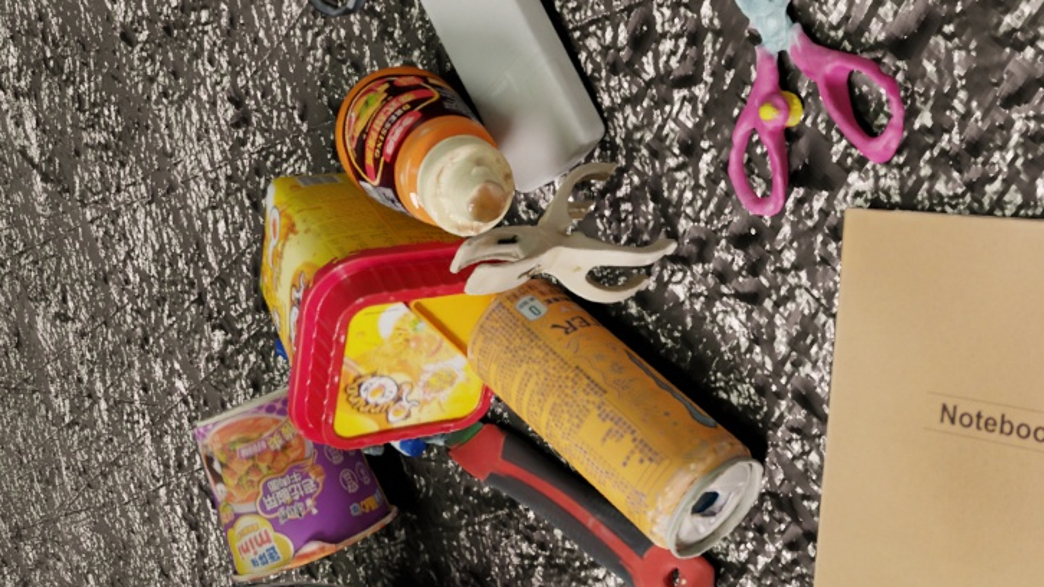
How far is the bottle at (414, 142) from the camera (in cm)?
60.7
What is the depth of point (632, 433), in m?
0.573
